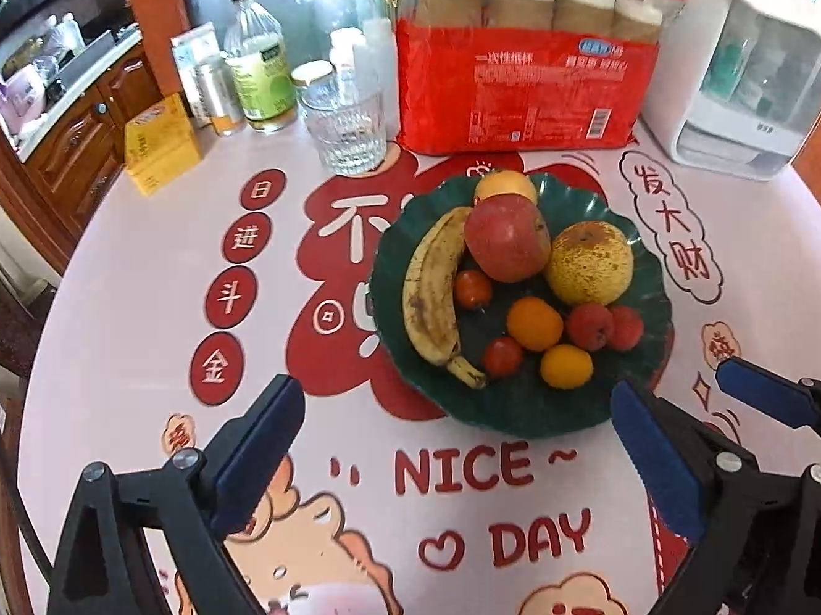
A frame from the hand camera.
If you swept your gaze across the photo from one side edge to the other, which edge, right or left, should you start from to reach the yellow melon-like fruit at (x=591, y=263) as late as possible?
left
For a vector drawn from the banana at (x=426, y=297) to the yellow melon-like fruit at (x=591, y=263) in image coordinates, does its horizontal component point right or left?
right
